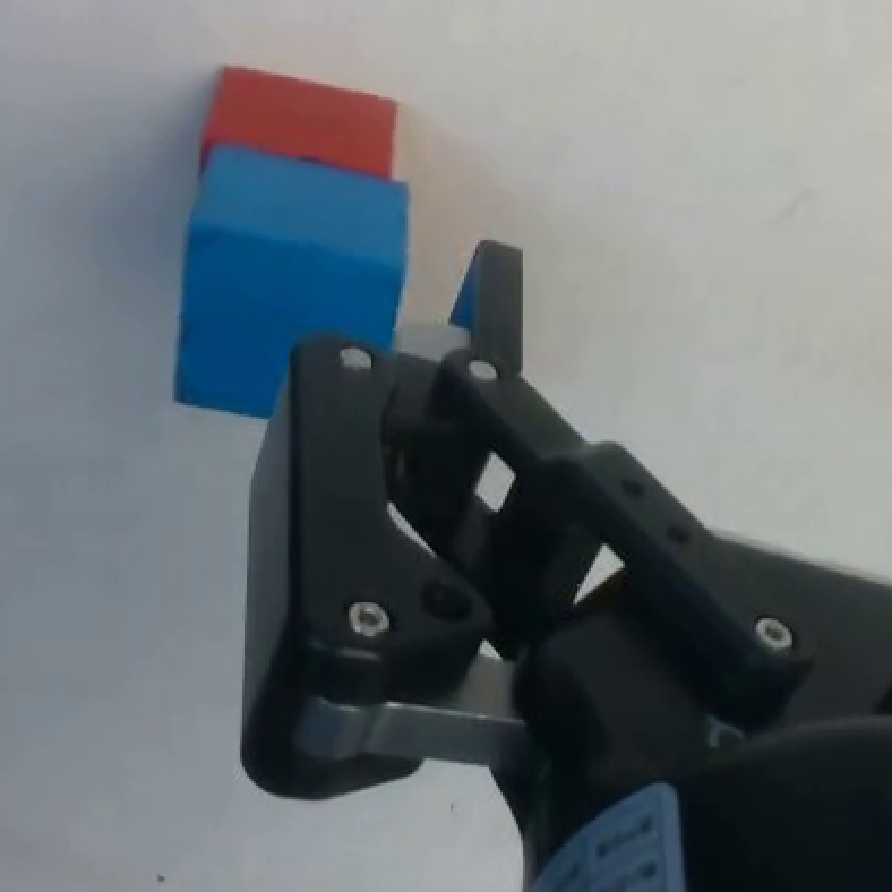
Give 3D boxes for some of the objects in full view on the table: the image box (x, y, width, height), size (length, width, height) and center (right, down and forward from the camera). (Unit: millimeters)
1. blue cube: [177, 147, 231, 270], [49, 49, 99], [-37, -55, 378] mm
2. red block: [201, 68, 197, 111], [47, 9, 45], [-37, -89, 388] mm

